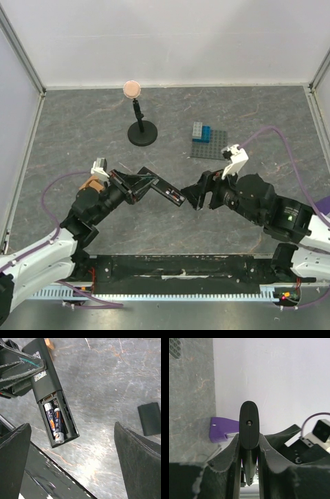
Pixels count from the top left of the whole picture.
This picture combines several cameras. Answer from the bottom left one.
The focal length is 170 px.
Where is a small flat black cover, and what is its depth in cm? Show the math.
Position in the image: (151, 419)
Edges: (147, 403), (155, 434)
Apparent size = sqrt((155 - 147)**2 + (434 - 403)**2) = 32 px
True size ~ 6.3 cm
Distance = focal length * true size / apparent size = 170 * 6.3 / 32 = 33.5 cm
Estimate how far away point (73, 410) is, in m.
0.419
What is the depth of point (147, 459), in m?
0.081
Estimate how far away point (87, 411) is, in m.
0.402
